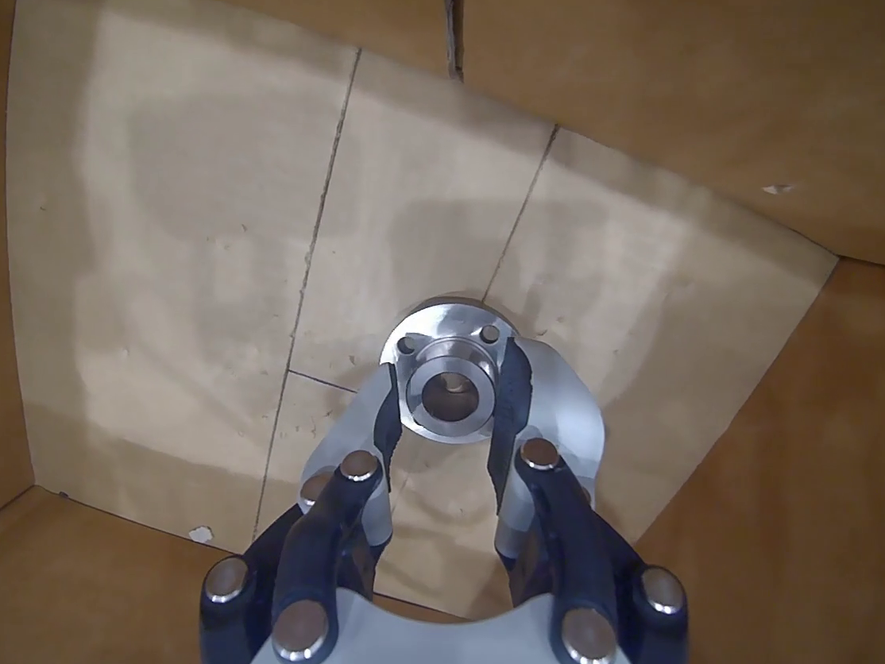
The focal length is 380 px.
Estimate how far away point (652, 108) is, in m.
0.077
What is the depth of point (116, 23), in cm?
10.1
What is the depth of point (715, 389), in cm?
14.6
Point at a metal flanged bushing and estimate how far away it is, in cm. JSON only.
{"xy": [448, 347], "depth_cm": 12.7}
